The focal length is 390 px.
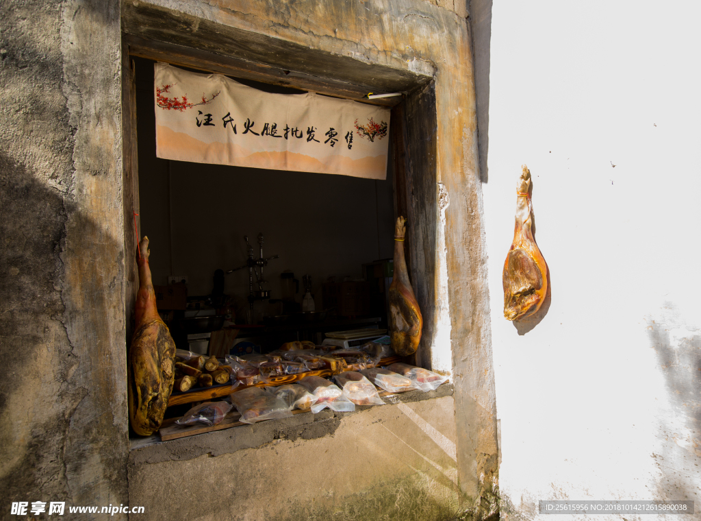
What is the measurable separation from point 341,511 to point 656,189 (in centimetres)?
261

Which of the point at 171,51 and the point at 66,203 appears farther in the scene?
the point at 171,51

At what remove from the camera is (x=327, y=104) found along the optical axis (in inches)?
130

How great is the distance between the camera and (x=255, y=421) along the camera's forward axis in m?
2.26

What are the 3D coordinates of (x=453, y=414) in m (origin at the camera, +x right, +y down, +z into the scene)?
(0.76, 1.13, 2.86)

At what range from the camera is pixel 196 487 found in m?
2.08

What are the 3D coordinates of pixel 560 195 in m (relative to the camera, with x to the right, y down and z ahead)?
(1.41, -0.44, 2.62)

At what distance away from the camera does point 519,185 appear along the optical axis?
9.21ft

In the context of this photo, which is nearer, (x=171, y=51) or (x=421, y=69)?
(x=171, y=51)

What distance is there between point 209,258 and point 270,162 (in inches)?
213

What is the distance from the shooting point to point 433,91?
3031mm

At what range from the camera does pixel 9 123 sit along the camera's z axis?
71.8 inches

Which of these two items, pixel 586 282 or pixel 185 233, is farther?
pixel 185 233

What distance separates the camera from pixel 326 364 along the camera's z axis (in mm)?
3080

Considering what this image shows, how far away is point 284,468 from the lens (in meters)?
2.30

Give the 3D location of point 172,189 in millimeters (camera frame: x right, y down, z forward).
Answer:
(-3581, -1423, 7824)

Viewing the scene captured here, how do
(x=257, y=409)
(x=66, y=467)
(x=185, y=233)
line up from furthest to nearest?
(x=185, y=233) → (x=257, y=409) → (x=66, y=467)

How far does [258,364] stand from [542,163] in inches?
101

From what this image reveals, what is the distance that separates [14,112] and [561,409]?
11.6 feet

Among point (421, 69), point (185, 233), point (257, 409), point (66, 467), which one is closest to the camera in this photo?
point (66, 467)

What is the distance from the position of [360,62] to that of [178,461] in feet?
8.98

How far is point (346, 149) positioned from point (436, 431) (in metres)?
2.39

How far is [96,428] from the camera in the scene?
188 centimetres
